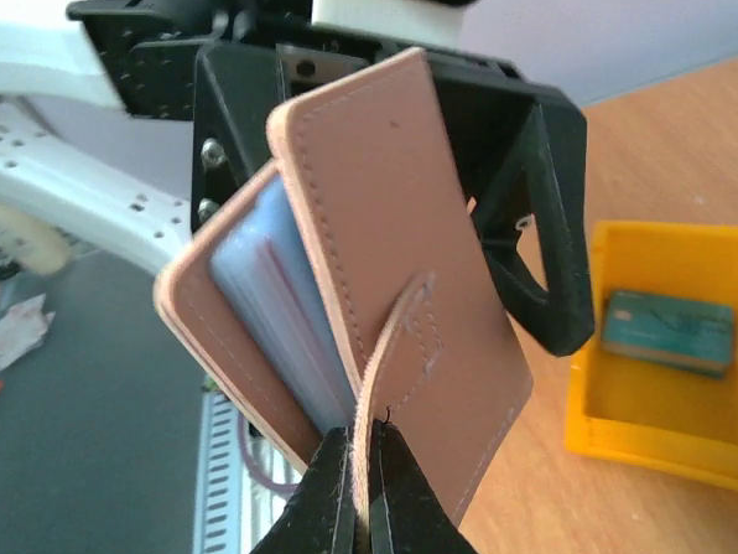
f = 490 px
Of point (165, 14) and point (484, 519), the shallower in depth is point (165, 14).
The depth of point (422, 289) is 4.2 in.
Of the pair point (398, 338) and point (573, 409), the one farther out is point (573, 409).
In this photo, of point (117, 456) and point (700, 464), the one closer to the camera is point (700, 464).
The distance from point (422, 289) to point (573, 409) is 10.9 in.
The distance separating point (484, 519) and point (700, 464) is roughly 5.7 in.
